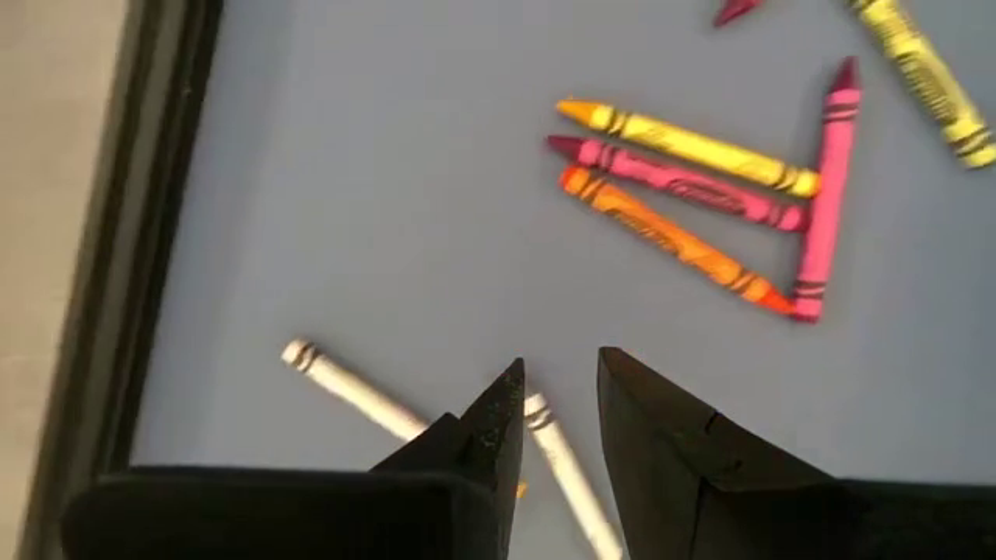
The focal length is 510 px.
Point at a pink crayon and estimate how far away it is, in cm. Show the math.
Pixel: (673, 179)
Opposite edges: (547, 139), (806, 223)
Size in the image = √((806 − 547)² + (223 − 139)²) = 272 px
True size ≈ 9.3 cm
Distance = focal length × true size ÷ size in the image = 510 × 9.3 ÷ 272 = 17.4 cm
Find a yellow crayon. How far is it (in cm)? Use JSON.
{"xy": [936, 87], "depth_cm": 16.6}
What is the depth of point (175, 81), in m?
0.176
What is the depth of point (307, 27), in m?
0.184
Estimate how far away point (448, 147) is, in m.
0.182
